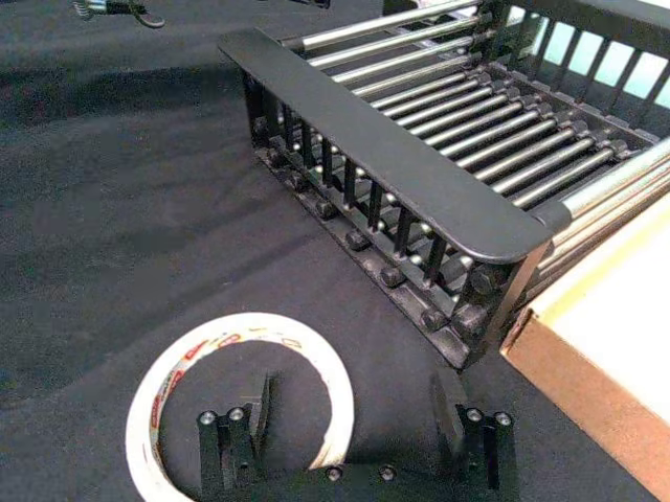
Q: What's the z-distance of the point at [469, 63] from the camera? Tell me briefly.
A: I'd say 37.0 cm.
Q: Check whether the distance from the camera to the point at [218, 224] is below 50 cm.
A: Yep
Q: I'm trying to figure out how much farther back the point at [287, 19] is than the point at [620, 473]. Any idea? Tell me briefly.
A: I'd say 34.5 cm.
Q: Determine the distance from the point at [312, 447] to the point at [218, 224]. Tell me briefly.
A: roughly 15.0 cm
